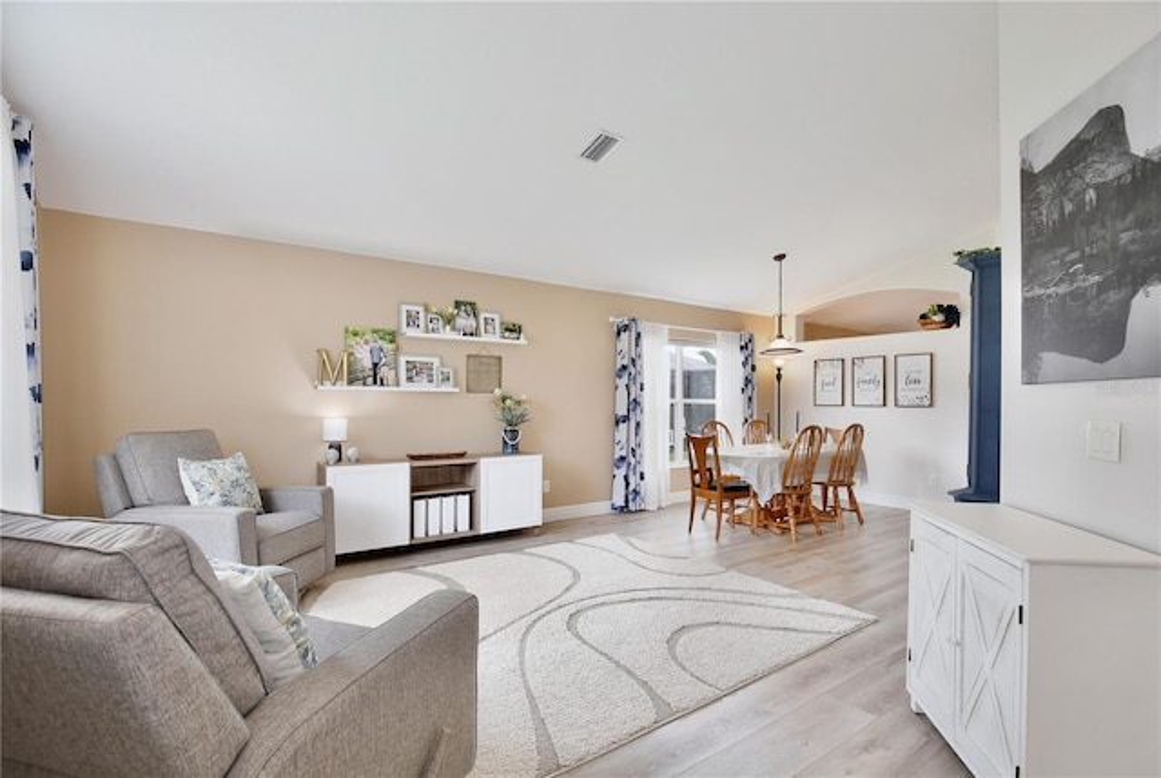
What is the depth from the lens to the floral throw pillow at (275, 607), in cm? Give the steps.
Edges: (215, 558), (314, 665)
Physical span across the view: about 33.7 cm
Span in the image = sqrt((314 - 215)^2 + (665 - 558)^2) = 146 px
Focal length: about 500 px
Distance from the camera = focal length * physical span / span in the image = 500 * 33.7 / 146 = 115.4 cm
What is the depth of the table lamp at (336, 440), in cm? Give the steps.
Edges: (334, 416), (334, 464)
Physical span across the view: about 35.2 cm
Span in the image = 464 - 416 = 48 px
Distance from the camera = focal length * physical span / span in the image = 500 * 35.2 / 48 = 366.7 cm
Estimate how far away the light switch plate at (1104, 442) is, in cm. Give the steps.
Edges: (1103, 420), (1103, 461)
Physical span across the view: about 12.0 cm
Span in the image = 461 - 420 = 41 px
Distance from the camera = focal length * physical span / span in the image = 500 * 12.0 / 41 = 146.3 cm
